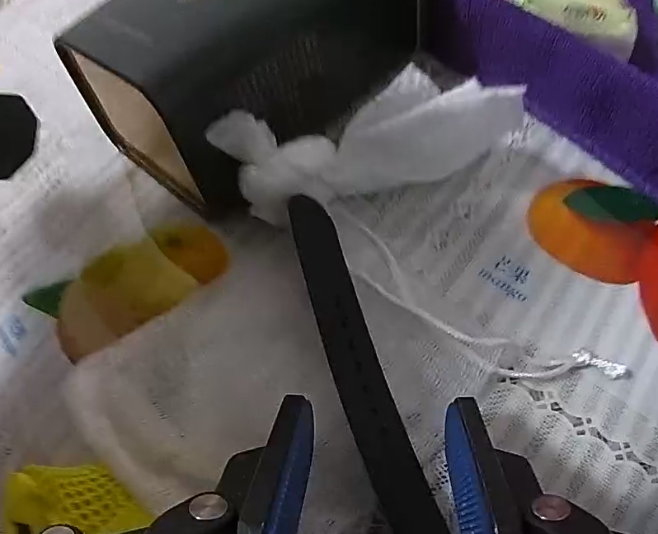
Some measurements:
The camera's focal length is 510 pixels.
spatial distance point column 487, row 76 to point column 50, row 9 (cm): 30.6
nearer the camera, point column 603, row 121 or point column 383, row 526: point column 383, row 526
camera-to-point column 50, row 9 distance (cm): 29.0
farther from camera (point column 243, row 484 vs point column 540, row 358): point column 540, row 358
